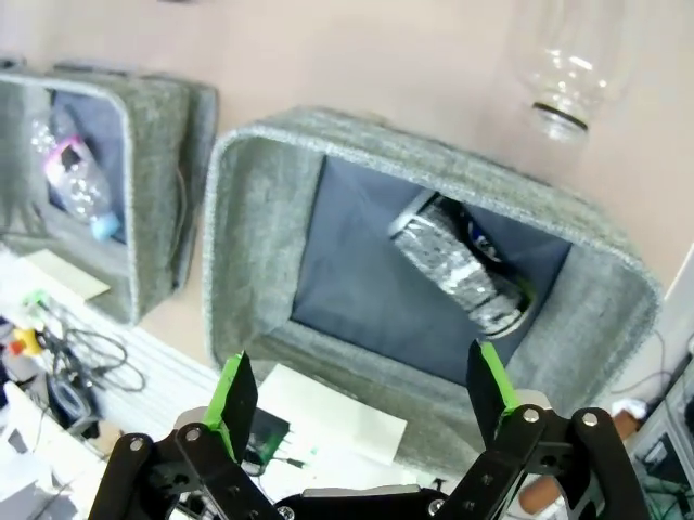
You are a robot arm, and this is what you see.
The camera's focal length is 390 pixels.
Of the spot at (344, 321) and the spot at (479, 293), which lies nearer to the camera? Tell me briefly.
The spot at (479, 293).

From the camera, how far is the spot at (131, 154)? Answer in a sentence.
The spot at (131, 154) sits about 23.8 cm away.

The spot at (535, 415) — depth? Tell me briefly.
Close to 10.4 cm.

